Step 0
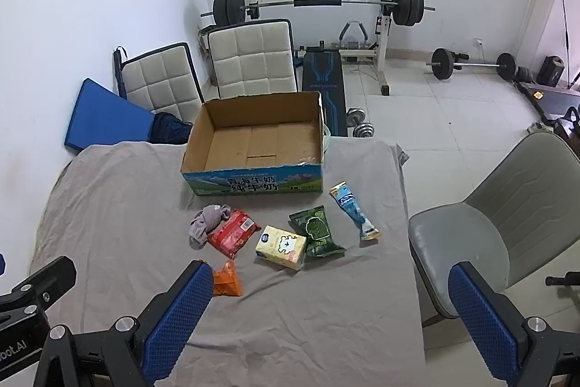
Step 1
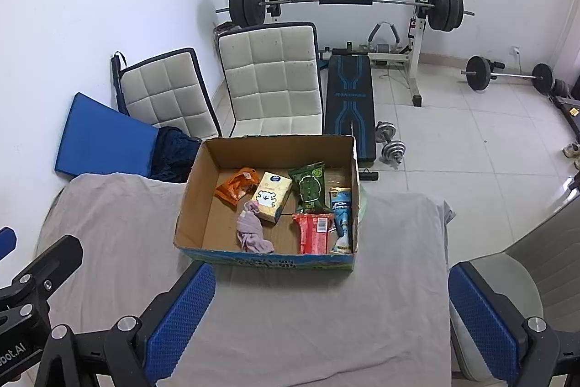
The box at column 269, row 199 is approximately 7 cm in width.
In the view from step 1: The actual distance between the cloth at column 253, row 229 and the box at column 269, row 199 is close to 7 cm.
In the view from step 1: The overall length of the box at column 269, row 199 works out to 10 cm.
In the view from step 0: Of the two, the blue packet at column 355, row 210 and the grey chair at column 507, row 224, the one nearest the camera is the blue packet.
